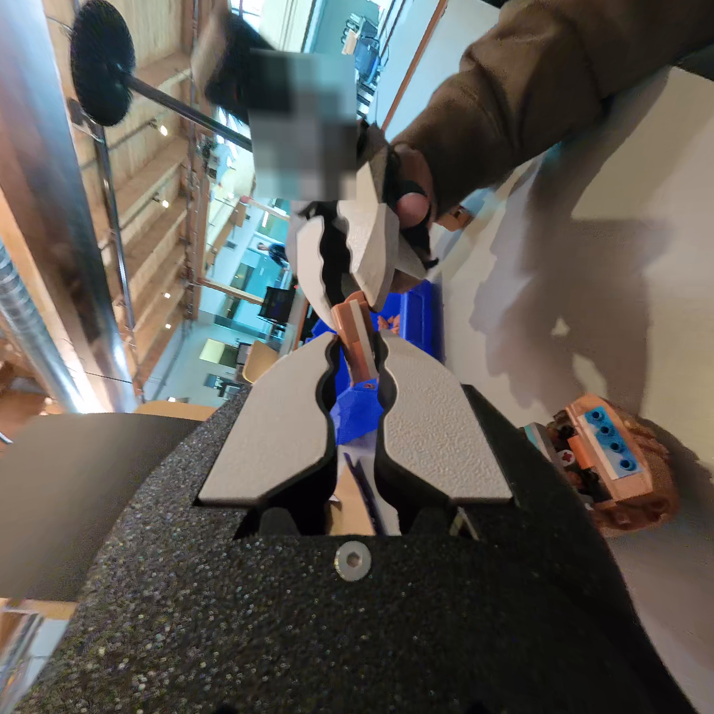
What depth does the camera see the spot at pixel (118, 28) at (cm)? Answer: 116.5 centimeters
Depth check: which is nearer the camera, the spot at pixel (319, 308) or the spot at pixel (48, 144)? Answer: the spot at pixel (319, 308)
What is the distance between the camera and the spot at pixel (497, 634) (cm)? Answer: 4.2 centimeters
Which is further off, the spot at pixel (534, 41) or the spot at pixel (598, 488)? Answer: the spot at pixel (534, 41)
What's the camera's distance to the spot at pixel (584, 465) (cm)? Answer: 14.5 centimeters
